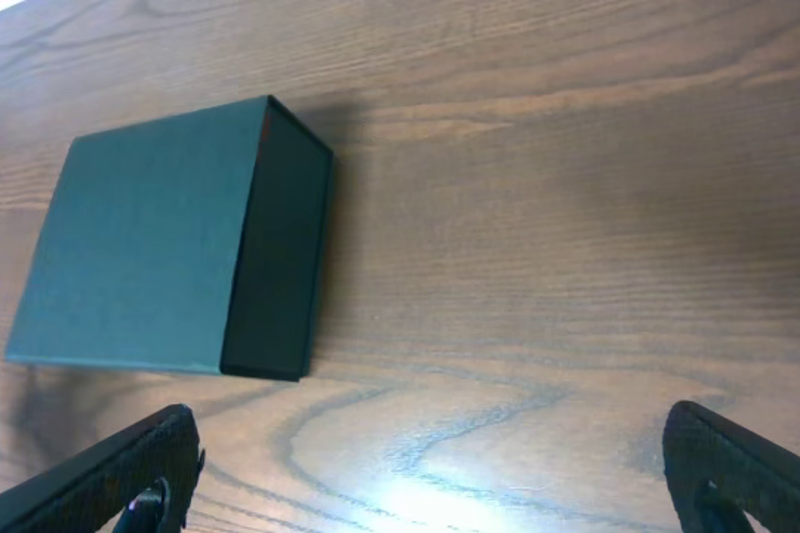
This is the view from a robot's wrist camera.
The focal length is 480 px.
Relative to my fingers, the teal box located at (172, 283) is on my left.
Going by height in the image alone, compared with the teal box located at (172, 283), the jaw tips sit lower.
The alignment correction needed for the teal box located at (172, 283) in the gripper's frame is 156 mm to the left and 62 mm down.
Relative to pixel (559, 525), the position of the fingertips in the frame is higher.
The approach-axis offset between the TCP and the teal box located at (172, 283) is 190 mm.
